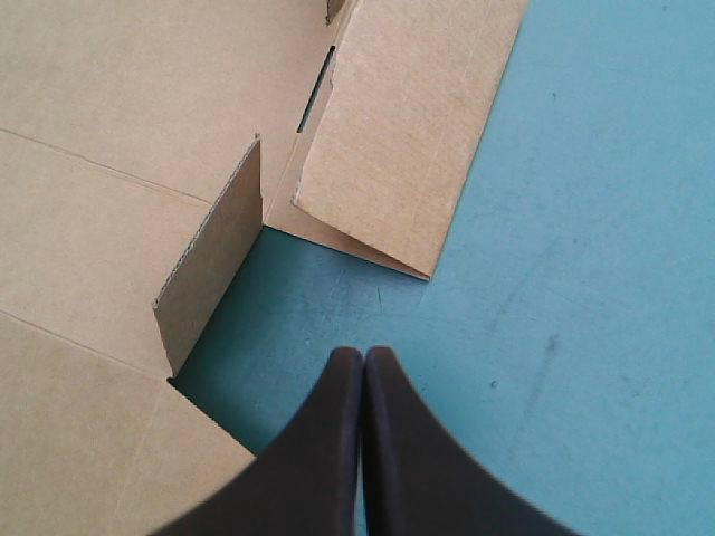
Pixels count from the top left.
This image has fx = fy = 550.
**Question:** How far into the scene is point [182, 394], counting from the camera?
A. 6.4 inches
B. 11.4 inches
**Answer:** B.

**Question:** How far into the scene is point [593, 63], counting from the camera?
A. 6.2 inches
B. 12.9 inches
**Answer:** B.

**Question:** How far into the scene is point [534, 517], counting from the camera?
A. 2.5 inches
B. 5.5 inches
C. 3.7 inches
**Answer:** A.

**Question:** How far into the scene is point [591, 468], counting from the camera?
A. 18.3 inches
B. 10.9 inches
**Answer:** B.

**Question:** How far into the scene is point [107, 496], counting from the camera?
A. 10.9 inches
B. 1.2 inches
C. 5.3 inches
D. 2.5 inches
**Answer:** A.

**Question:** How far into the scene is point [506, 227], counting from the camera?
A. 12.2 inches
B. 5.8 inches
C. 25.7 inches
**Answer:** A.

